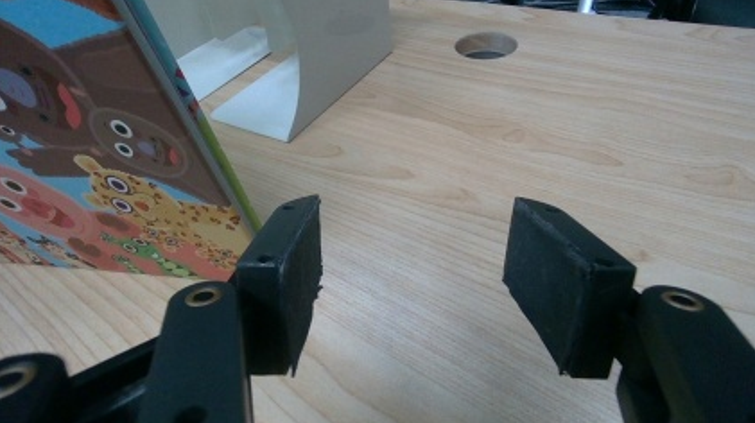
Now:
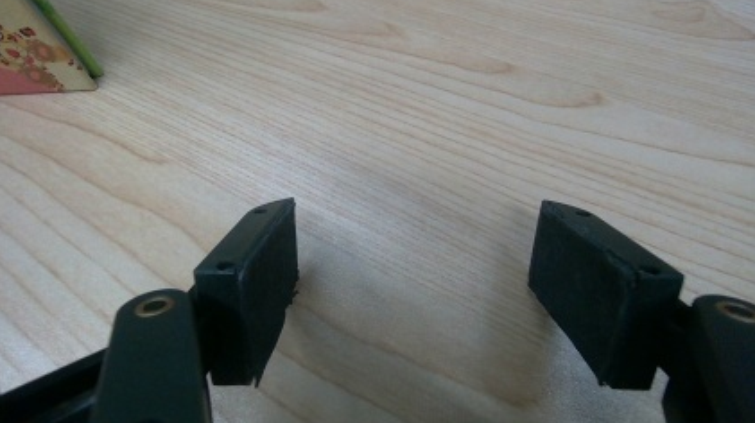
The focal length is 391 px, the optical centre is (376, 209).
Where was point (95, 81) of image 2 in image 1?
[247, 236]
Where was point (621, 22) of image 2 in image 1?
[658, 185]
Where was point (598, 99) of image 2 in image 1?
[644, 255]
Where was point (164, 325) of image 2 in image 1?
on the gripper
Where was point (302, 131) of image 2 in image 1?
[401, 281]
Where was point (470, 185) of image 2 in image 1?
hidden
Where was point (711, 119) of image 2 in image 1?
[751, 276]
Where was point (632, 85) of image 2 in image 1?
[673, 242]
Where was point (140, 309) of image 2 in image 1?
on the gripper
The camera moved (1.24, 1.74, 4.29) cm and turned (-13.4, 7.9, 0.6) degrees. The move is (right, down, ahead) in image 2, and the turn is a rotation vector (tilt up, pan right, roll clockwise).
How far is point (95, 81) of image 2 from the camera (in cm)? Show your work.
Match in image 1: (247, 236)
Lens distortion: small
Without the rotation = (247, 236) rotated by (13.4, -7.9, -0.6) degrees = (182, 144)
Disparity in x = 182 - 95 = 87 px
Pixels from centre = 182 - 376 = -194 px
Depth = (focal length * move right - pixels from centre * move ahead) / disparity = (391 * 1.24 - (-194) * 4.29) / 87 = (484.84 - (-832.26)) / 87 = 1317.1 / 87 = 15.1 cm
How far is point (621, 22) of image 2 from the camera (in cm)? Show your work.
Match in image 1: (658, 185)
Lens distortion: small
Without the rotation = (658, 185) rotated by (13.4, -7.9, -0.6) degrees = (592, 94)
Disparity in y = 94 - 22 = 72 px
Pixels from centre = 94 - 209 = -115 px
Depth = (focal length * move down - pixels from centre * move ahead) / disparity = (391 * 1.74 - (-115) * 4.29) / 72 = (680.34 - (-493.35)) / 72 = 1173.69 / 72 = 16.3 cm
